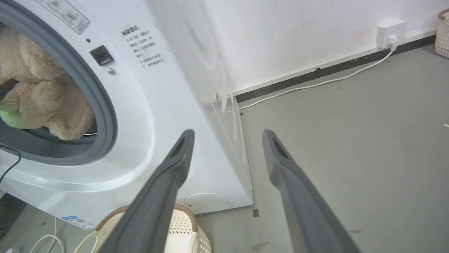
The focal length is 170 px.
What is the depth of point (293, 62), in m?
0.746
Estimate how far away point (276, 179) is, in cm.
8.6
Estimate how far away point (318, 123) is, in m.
0.616
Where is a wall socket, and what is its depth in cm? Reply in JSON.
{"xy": [390, 28], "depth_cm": 64.3}
